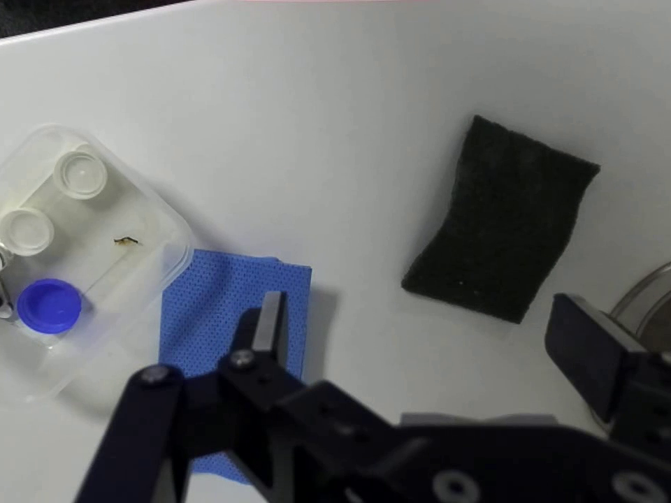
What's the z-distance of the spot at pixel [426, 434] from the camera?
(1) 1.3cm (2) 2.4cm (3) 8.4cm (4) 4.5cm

3

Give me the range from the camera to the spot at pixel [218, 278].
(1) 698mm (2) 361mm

2

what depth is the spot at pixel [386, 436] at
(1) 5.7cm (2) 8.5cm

2

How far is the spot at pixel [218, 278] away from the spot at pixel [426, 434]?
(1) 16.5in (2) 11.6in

2

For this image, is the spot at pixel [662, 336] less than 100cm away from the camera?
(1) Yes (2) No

1

